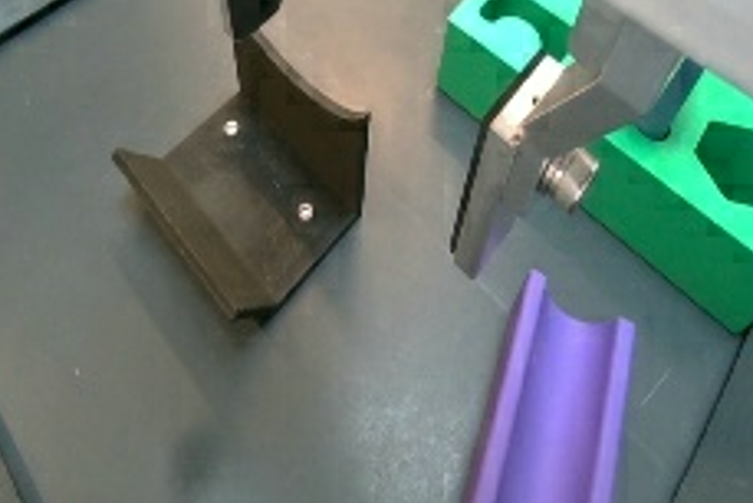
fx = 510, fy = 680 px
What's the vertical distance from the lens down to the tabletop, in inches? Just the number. 11.2
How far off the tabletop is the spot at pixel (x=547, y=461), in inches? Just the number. 0.8
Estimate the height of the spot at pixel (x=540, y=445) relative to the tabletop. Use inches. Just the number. 0.7
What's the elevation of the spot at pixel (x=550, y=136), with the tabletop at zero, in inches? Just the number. 8.1
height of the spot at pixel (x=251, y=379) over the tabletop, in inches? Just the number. 0.0
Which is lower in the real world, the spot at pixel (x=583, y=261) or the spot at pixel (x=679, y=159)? spot at pixel (x=583, y=261)
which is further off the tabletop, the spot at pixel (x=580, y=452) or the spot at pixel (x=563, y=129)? spot at pixel (x=563, y=129)
